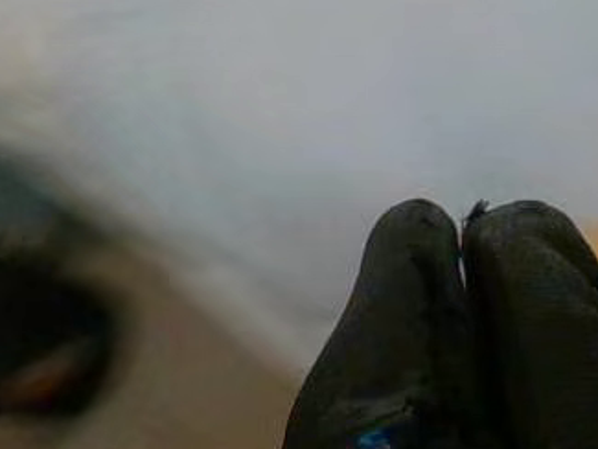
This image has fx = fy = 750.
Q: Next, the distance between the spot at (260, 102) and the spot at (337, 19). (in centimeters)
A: Approximately 3.1 centimeters.
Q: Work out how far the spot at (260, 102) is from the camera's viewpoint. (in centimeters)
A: 20.2 centimeters, roughly.
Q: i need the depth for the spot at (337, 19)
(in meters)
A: 0.188 meters, roughly.
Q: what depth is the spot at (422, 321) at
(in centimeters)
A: 6.9 centimeters from the camera.
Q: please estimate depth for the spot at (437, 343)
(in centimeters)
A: Its depth is about 6.7 centimeters.
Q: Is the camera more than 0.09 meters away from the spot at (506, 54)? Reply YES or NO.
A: YES
